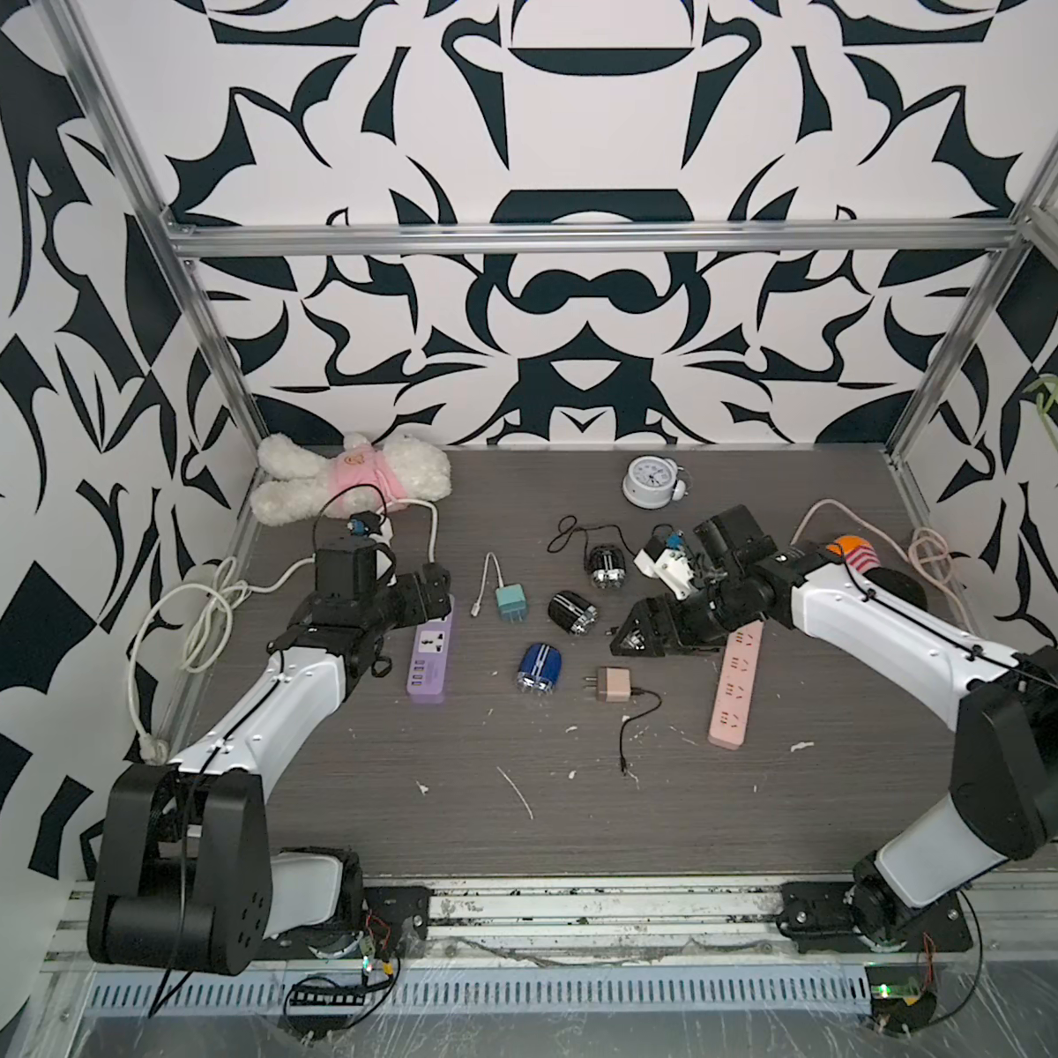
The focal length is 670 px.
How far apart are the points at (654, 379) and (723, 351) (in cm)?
12.2
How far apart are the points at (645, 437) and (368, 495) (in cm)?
51.9
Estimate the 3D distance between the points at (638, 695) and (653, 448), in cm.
51.2
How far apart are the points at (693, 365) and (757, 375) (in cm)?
12.4
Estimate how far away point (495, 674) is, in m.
0.947
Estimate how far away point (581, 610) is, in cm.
97.4
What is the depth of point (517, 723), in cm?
90.7
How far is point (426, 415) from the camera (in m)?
1.207
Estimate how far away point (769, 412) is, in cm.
121.8
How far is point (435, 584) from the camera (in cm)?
80.8
